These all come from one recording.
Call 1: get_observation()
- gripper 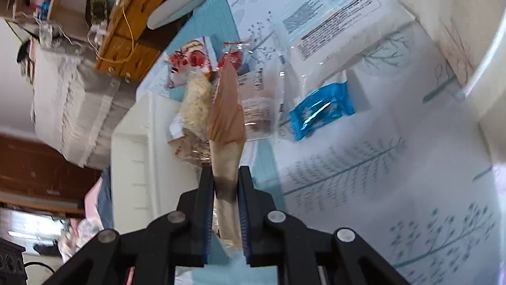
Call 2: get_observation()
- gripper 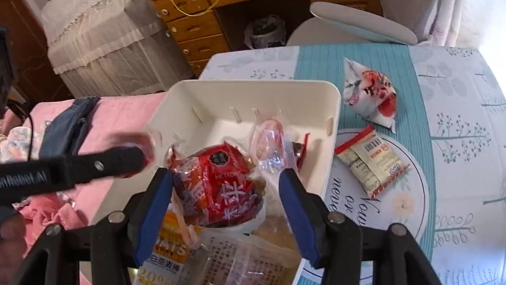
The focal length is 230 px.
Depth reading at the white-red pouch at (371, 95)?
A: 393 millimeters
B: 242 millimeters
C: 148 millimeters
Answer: B: 242 millimeters
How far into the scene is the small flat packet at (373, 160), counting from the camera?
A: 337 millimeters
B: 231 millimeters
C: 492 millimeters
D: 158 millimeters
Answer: B: 231 millimeters
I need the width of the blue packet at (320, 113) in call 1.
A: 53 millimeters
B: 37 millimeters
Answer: B: 37 millimeters
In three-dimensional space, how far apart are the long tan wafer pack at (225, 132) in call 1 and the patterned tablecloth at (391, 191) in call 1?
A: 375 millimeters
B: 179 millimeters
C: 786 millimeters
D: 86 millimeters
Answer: B: 179 millimeters
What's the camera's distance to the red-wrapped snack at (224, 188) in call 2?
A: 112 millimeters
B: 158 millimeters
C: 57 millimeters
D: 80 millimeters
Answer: A: 112 millimeters
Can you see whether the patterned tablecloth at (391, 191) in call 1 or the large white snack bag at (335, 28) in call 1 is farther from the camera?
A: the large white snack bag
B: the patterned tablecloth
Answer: A: the large white snack bag
